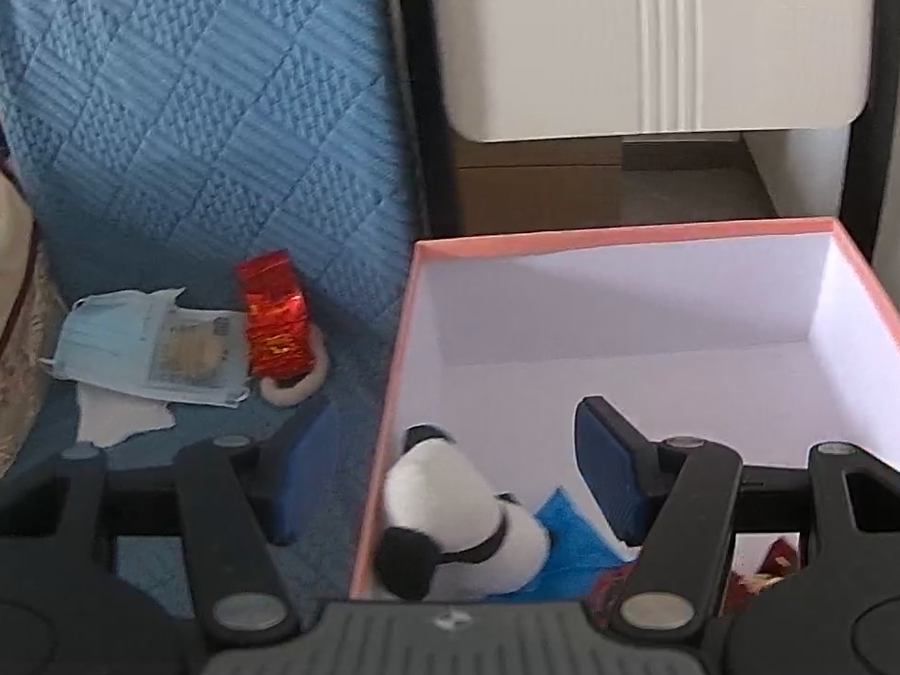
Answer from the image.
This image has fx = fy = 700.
Suppose the face mask moved straight down the image without any sideways drift. Would it end up in the left half of the frame?
Answer: yes
Imagine wiping the image blank with a sideways stroke beginning at the right border. Does the face mask vanish ahead of the centre point?
Answer: no
